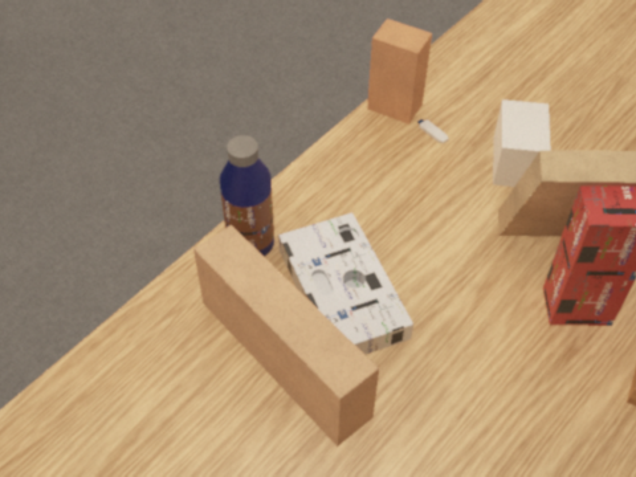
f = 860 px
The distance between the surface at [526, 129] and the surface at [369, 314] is 29.6 cm.
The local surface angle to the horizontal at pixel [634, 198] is 0 deg.
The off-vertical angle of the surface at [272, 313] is 90 deg.
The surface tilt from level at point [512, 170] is 90 deg.
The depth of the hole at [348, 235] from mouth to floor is 0.5 cm.
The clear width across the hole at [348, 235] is 2.3 cm.
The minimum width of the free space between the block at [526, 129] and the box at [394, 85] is 10.0 cm.
